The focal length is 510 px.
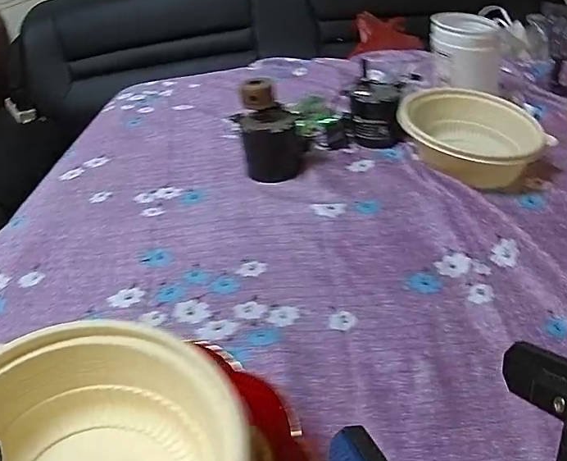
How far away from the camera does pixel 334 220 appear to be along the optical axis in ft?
1.361

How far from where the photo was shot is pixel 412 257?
1.239 ft

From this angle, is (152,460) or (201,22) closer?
(152,460)

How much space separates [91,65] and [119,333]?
1519 millimetres

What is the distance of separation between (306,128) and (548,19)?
40.1 cm

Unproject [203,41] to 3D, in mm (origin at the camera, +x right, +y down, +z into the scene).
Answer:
(-223, -592, 1483)

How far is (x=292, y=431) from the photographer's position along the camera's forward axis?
218 mm

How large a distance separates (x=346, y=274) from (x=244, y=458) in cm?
22.3

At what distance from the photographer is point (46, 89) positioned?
1503 mm

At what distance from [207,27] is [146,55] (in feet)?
0.703

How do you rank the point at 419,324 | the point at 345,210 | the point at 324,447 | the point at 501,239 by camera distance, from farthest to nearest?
the point at 345,210 > the point at 501,239 > the point at 419,324 > the point at 324,447

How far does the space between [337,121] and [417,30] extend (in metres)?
1.115

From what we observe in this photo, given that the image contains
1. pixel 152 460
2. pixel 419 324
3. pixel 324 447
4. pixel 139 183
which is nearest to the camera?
pixel 152 460

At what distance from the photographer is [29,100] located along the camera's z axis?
1.512m

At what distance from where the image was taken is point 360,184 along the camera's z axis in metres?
0.464

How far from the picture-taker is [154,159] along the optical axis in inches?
21.57

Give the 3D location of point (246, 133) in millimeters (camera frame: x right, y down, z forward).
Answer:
(-33, -91, 467)

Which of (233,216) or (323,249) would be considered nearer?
(323,249)

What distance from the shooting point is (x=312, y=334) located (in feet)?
1.062

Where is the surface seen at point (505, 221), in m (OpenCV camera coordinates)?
(0.177, -0.012, 0.372)

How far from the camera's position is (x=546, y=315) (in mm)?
317

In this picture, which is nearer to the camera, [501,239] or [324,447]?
[324,447]

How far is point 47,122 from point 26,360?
4.898 ft
